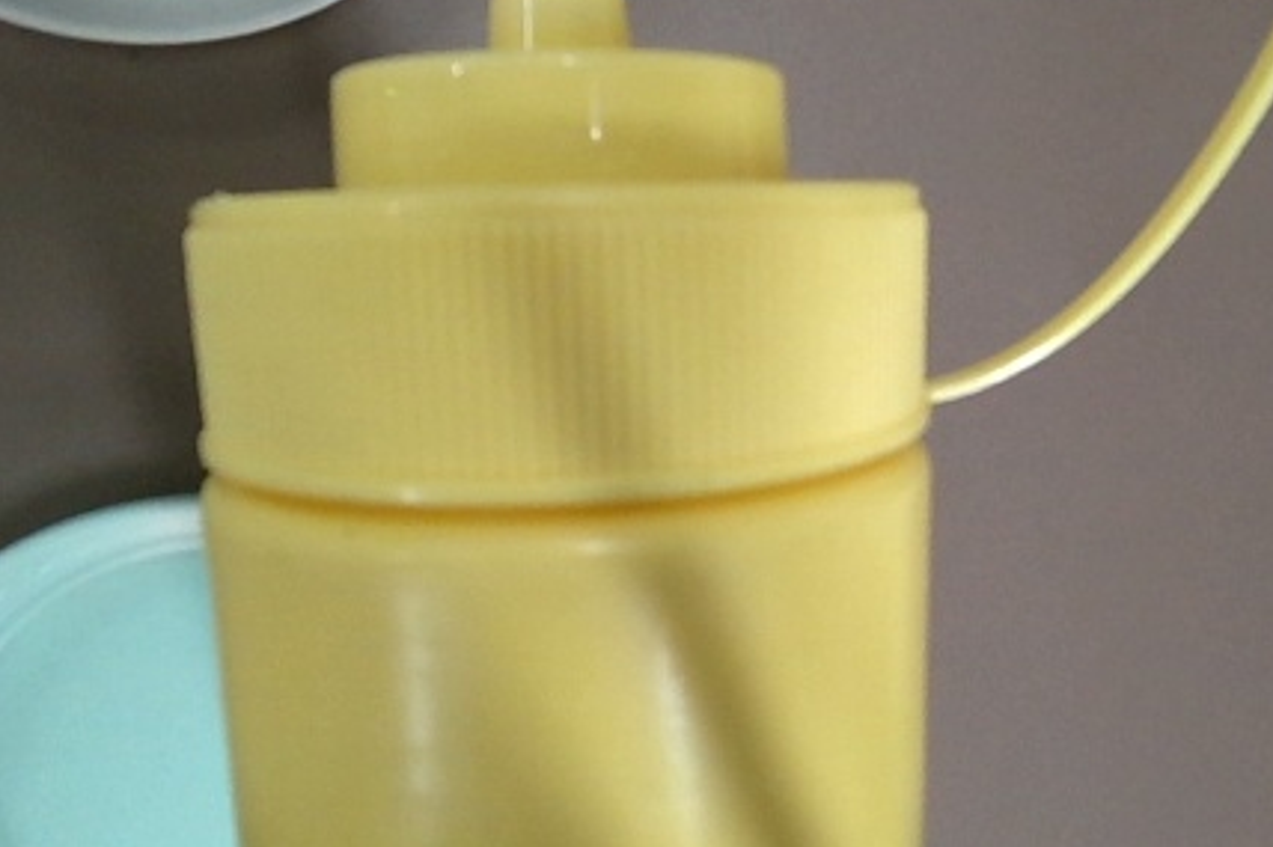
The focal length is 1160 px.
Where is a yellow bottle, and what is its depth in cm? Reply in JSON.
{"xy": [566, 384], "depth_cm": 6.8}
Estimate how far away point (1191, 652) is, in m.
0.439
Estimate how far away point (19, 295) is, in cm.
31.0
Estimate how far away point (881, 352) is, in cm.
7.9
